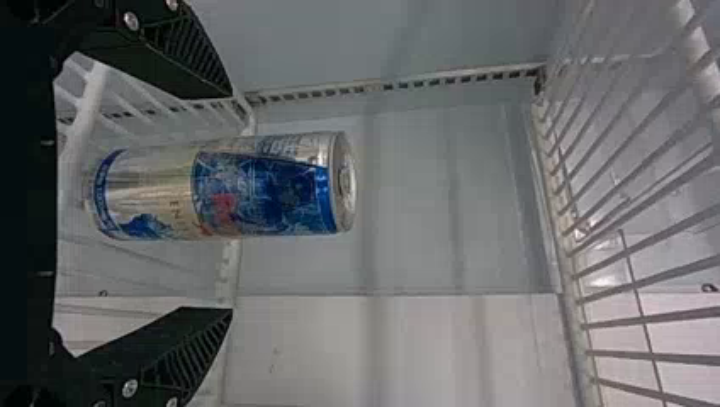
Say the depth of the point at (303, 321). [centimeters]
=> 30.3 cm
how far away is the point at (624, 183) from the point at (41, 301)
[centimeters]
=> 23.4 cm
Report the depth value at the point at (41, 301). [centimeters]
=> 7.7 cm
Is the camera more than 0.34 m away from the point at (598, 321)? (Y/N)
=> N
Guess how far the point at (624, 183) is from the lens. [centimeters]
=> 19.0 cm
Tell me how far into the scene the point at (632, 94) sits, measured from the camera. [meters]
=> 0.183 m
